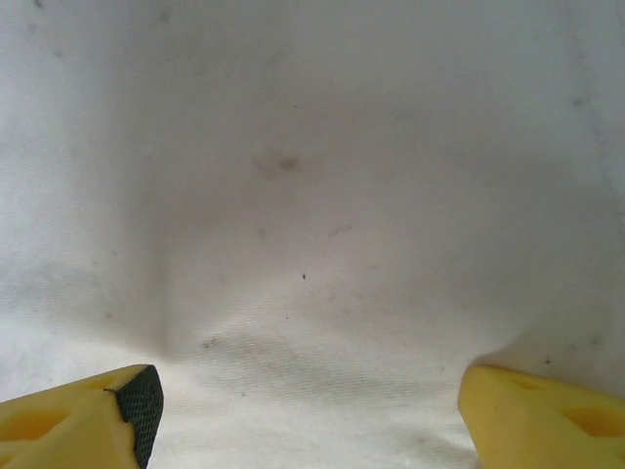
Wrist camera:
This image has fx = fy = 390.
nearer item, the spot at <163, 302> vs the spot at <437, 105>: The spot at <437, 105>.
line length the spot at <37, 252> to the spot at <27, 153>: 2.7 centimeters.
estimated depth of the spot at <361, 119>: 7.1 centimeters.
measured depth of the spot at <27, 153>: 9.2 centimeters.
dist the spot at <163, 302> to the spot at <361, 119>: 6.7 centimeters.
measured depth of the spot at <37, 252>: 10.4 centimeters.
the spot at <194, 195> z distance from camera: 8.5 centimeters.
